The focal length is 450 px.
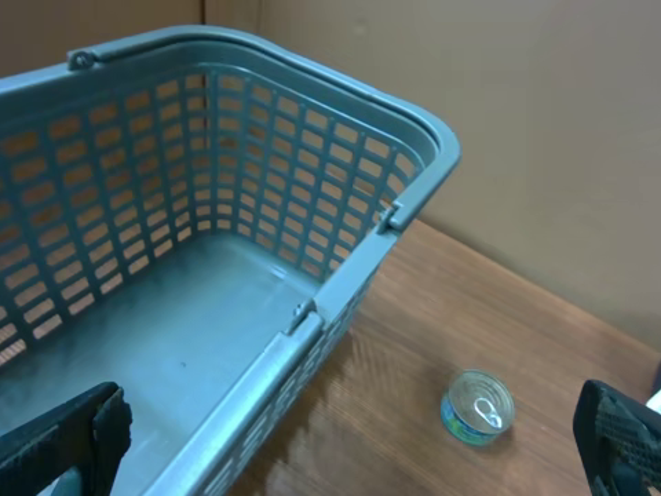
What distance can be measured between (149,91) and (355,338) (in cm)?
35.3

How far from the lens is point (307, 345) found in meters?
0.204

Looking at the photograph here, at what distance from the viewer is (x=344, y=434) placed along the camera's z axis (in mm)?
463

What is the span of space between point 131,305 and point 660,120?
0.644 m

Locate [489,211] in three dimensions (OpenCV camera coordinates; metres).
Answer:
(0.251, -0.057, 0.691)

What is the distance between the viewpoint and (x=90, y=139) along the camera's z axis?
1.298ft

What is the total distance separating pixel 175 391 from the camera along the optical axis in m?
0.441

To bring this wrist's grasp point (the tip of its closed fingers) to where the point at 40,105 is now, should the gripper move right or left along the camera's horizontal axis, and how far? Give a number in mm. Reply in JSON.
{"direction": "left", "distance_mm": 223}

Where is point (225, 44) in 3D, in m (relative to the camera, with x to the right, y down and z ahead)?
(-0.105, -0.204, 0.453)

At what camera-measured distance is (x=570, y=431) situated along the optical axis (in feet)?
1.665

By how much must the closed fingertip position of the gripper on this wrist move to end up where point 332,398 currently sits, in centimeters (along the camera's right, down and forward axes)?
(-0.1, 13.2, 39.6)

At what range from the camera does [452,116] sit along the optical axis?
0.647 m

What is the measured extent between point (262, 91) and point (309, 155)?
0.272ft

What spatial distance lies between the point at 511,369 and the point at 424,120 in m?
0.351

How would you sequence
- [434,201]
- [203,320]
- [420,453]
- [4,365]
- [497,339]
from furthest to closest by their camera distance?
[434,201] → [497,339] → [203,320] → [420,453] → [4,365]

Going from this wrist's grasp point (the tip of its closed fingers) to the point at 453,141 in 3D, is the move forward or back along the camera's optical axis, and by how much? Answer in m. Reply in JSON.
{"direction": "forward", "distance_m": 0.275}

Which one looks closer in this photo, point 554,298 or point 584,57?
point 584,57

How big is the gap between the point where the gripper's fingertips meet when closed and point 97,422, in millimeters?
49

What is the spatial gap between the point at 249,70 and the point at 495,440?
0.477 metres

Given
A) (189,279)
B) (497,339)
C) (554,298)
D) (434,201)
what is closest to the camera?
(189,279)

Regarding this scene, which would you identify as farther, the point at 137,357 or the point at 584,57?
the point at 584,57

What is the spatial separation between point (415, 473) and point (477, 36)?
1.742 ft

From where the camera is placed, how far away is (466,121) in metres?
0.640

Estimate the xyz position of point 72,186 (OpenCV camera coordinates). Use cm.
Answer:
(-22.6, -5.4, 40.2)

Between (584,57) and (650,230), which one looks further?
(650,230)

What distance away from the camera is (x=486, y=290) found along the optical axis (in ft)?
2.165

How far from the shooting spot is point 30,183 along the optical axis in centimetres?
36.8
